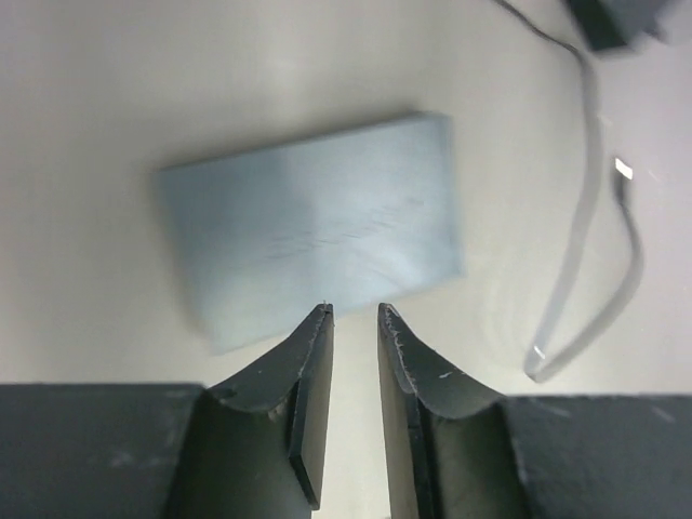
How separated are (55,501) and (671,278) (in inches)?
18.84

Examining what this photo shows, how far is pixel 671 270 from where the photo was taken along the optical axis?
0.38 metres

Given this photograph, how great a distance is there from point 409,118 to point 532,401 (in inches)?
9.69

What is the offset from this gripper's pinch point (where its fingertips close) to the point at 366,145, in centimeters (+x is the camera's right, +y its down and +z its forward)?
(0.7, -8.1, 7.8)

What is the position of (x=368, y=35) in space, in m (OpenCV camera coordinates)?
(0.009, -0.127, 0.237)

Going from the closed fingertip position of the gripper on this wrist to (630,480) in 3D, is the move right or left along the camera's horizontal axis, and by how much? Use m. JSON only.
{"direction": "right", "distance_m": 0.019}

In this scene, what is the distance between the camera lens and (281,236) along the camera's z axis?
224 millimetres

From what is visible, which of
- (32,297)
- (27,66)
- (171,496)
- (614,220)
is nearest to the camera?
(171,496)

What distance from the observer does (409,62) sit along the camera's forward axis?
249 mm

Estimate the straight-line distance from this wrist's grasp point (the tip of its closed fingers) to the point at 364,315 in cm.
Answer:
13.5

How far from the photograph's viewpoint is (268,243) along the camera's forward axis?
0.22 m

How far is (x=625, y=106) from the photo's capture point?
31.5cm

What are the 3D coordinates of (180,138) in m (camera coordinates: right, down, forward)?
(-0.089, -0.063, 0.218)

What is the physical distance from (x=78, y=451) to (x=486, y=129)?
0.948 ft

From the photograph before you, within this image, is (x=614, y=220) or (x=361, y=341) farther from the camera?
(x=614, y=220)

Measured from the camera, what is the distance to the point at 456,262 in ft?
0.89

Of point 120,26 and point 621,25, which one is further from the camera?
point 621,25

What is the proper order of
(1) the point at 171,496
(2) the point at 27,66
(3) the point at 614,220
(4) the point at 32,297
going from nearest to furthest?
(1) the point at 171,496, (2) the point at 27,66, (4) the point at 32,297, (3) the point at 614,220

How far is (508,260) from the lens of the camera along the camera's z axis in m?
0.31

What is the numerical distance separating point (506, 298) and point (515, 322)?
0.080 feet

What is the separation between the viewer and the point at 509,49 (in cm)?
27.0

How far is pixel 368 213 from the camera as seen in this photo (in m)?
0.24

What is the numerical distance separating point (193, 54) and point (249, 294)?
125 millimetres

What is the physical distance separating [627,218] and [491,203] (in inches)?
5.54

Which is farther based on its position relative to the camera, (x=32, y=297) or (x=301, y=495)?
(x=32, y=297)

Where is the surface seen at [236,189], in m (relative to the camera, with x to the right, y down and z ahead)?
(-0.058, -0.035, 0.211)

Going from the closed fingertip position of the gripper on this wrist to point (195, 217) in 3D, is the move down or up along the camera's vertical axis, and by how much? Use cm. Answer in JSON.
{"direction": "up", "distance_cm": 4.0}
